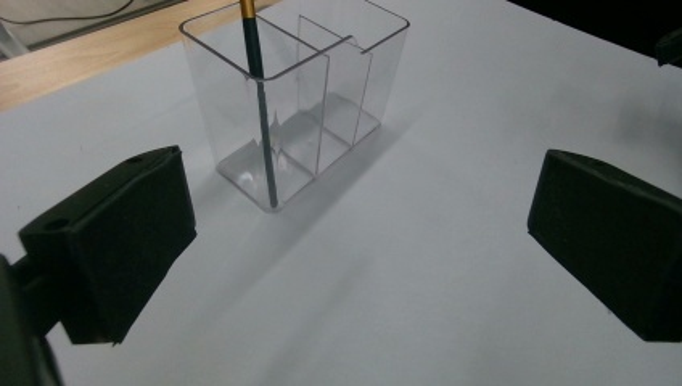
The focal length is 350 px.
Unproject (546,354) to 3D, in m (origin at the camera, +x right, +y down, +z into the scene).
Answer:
(0.113, 0.089, 0.191)

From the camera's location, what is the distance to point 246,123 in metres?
0.172

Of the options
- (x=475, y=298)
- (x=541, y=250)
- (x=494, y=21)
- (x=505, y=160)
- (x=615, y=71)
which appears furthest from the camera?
(x=494, y=21)

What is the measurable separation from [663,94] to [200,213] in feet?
1.547

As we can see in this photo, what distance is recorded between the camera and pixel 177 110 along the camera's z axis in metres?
0.273

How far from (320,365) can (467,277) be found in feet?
0.334

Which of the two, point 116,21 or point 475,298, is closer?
point 475,298

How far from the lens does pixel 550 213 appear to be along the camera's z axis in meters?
0.084

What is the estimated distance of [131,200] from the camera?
0.067 metres

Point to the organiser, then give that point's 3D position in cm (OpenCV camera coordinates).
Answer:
(322, 121), at (-1.1, -4.0, 19.7)

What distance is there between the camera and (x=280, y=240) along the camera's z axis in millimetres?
215

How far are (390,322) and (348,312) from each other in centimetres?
2.4

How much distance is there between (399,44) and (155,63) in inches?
8.58

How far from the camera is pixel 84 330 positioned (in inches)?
2.41

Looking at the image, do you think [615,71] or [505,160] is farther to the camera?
[615,71]

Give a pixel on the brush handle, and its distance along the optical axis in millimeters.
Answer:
(262, 127), 166 millimeters

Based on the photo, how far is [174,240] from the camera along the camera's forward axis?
8.0 cm

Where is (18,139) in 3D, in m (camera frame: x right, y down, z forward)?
(-0.223, -0.037, 0.239)

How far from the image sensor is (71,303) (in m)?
0.059
